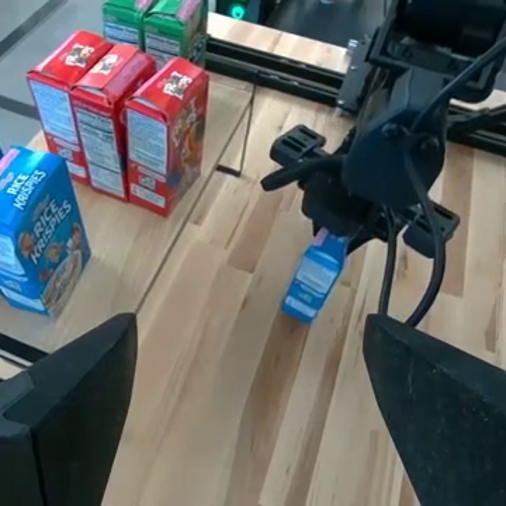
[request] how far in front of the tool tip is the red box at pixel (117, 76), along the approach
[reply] Around 30 cm
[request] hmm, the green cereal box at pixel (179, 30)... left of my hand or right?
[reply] Left
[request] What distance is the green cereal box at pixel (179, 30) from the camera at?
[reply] Around 43 cm
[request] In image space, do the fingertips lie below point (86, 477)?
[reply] No
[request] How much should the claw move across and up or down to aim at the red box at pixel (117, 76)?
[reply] 9 cm to the left, 7 cm up
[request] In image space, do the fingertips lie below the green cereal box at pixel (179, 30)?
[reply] Yes
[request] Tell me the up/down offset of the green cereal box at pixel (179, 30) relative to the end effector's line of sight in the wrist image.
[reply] 11 cm up
